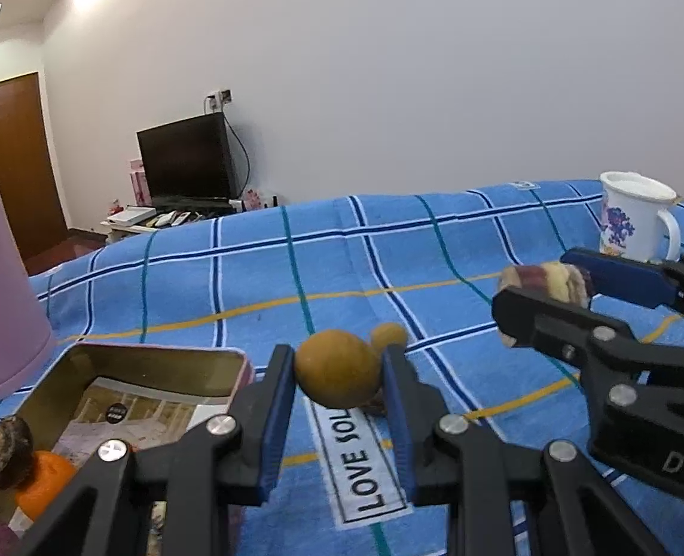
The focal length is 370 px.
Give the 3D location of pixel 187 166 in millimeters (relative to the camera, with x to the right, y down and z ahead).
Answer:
(-827, -589, 1766)

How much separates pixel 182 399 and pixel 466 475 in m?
0.215

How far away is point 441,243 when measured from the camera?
37.5cm

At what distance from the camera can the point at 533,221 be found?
1.270 ft

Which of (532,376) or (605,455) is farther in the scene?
(532,376)

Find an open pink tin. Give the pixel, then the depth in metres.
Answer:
(156, 355), 0.211 metres

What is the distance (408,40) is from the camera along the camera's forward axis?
114.1 centimetres

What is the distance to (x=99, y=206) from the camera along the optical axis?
2.759 m

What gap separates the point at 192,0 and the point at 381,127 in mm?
1336

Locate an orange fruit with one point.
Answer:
[42, 475]

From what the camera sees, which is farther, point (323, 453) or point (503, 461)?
point (323, 453)

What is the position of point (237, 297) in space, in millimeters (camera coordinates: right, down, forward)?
(-96, 18, 324)

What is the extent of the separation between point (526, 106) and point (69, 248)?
403.5 centimetres

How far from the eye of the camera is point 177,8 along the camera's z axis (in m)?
1.496

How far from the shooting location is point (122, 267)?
343 millimetres

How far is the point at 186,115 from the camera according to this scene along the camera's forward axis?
1.800m

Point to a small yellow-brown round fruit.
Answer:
(336,374)

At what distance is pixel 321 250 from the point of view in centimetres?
36.5

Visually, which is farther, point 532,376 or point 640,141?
point 640,141

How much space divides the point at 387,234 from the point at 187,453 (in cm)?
33.1
